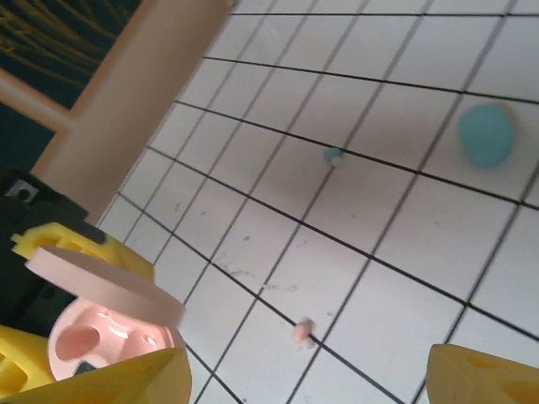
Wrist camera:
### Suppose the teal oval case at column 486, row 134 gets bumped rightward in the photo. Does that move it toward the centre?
no

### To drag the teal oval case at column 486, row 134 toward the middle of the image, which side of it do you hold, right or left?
left

